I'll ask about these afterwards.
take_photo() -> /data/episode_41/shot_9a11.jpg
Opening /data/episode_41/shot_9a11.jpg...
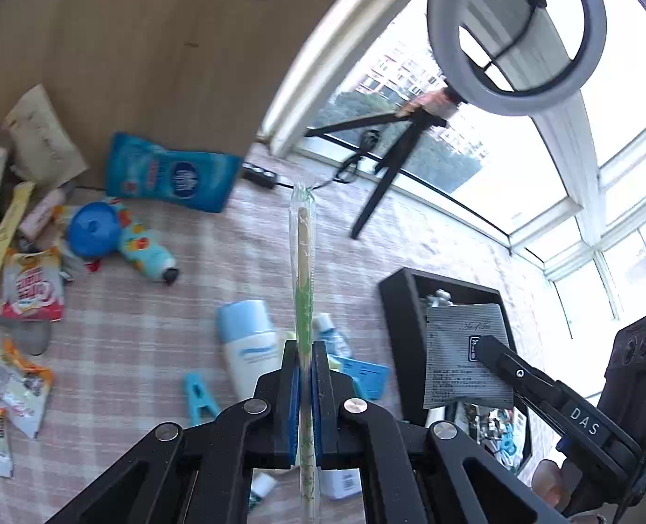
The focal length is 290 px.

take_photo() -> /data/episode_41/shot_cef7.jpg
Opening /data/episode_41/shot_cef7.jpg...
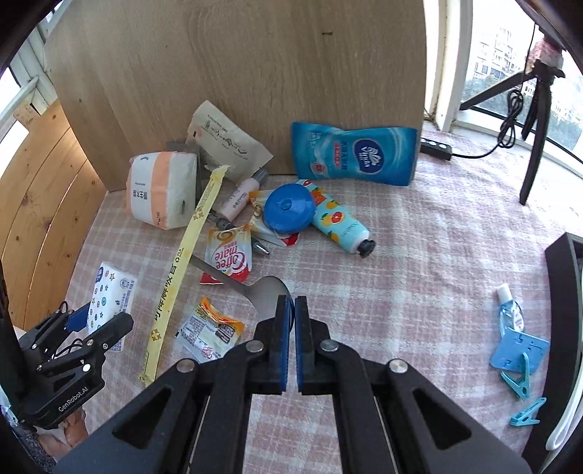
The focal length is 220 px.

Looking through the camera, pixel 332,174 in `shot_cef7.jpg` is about 9.1 inches away.
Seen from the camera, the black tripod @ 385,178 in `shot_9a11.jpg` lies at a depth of 13.2 inches.
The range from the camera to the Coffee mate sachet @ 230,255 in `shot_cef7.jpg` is 8.3 inches.
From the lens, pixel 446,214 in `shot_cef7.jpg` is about 7.7 inches away.
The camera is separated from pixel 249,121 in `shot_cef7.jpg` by 8.2 inches.
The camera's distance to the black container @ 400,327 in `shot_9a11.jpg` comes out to 12.6 inches.
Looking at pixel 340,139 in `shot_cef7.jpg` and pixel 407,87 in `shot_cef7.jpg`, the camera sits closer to pixel 407,87 in `shot_cef7.jpg`.
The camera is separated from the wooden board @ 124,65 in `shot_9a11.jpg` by 5.4 inches.
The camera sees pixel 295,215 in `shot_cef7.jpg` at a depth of 8.2 inches.
